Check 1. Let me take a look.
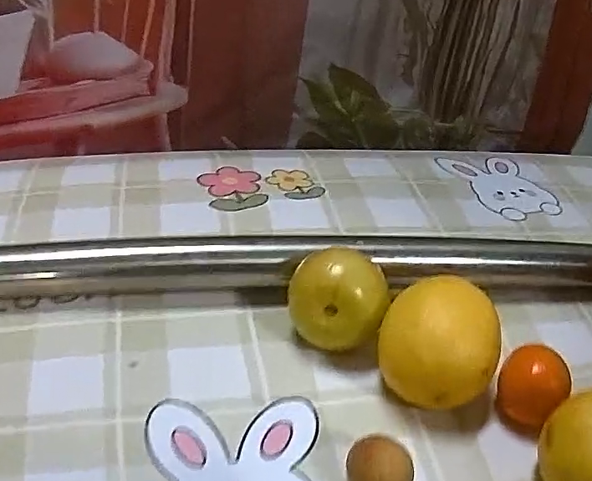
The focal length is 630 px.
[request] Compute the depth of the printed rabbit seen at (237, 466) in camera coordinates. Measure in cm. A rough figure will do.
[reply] 24 cm
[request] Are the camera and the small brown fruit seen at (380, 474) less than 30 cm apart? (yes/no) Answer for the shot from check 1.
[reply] yes
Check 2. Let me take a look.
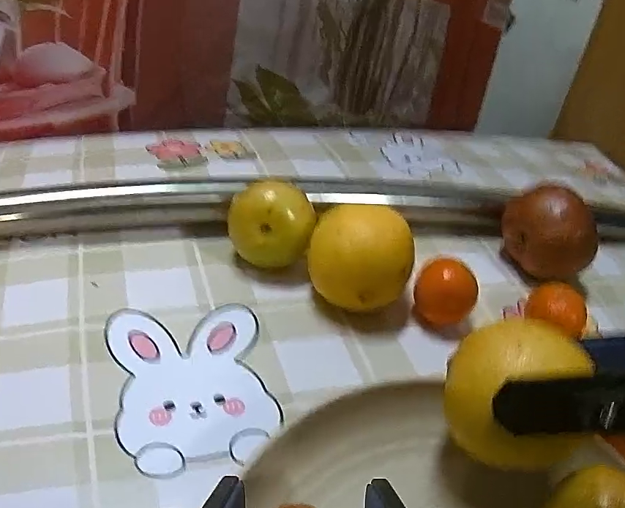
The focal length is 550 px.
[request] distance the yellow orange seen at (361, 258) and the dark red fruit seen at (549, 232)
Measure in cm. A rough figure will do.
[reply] 14 cm
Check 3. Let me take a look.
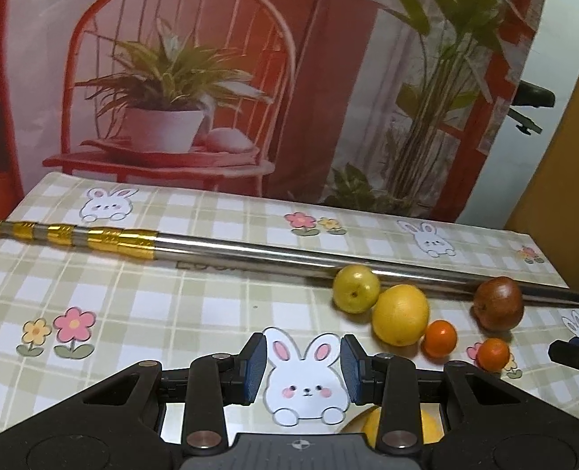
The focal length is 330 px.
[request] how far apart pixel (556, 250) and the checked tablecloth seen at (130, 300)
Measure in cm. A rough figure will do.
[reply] 76 cm
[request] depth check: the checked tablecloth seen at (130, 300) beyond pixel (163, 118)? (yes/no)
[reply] no
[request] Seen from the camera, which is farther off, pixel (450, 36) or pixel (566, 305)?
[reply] pixel (450, 36)
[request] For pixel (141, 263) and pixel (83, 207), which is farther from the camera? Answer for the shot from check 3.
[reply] pixel (83, 207)
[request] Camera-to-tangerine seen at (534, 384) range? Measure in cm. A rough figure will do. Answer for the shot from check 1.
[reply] 26 cm
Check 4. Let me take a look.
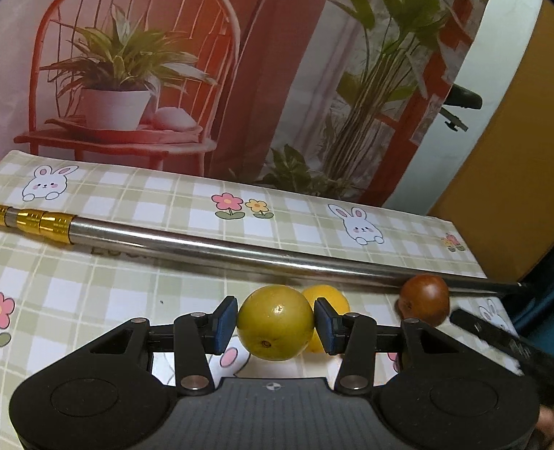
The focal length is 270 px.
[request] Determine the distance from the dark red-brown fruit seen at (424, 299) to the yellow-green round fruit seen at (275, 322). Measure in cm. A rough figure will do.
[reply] 21 cm
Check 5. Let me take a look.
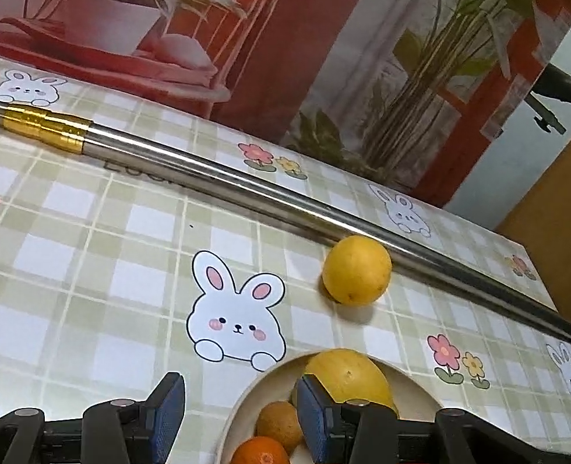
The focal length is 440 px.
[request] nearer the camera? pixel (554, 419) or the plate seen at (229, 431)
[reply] the plate seen at (229, 431)
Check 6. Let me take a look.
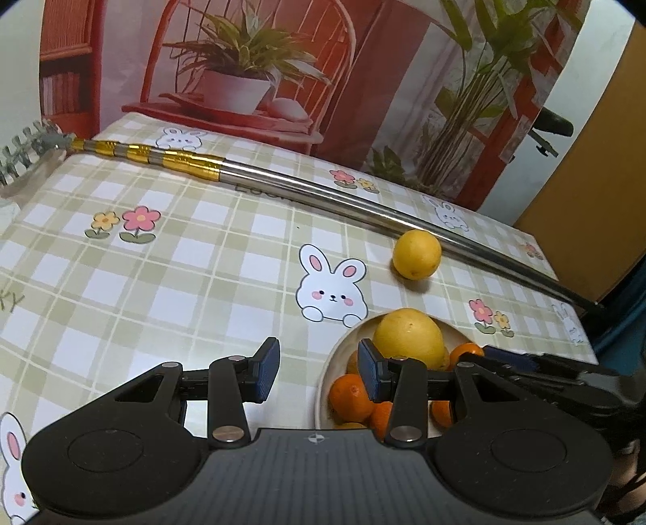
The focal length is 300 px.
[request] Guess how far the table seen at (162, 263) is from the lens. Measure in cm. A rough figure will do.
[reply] 24 cm
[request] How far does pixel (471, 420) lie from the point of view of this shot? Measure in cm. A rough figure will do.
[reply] 6 cm
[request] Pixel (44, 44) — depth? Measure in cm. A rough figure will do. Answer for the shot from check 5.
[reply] 53 cm
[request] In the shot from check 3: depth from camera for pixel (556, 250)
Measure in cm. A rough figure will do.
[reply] 54 cm
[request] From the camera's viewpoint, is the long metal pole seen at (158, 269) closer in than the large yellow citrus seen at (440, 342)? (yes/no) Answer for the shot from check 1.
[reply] no
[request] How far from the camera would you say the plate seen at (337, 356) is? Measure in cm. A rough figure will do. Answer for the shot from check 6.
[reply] 22 cm
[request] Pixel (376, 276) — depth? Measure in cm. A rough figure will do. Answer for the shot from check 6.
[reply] 32 cm
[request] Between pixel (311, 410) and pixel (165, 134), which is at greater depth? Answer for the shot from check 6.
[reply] pixel (165, 134)
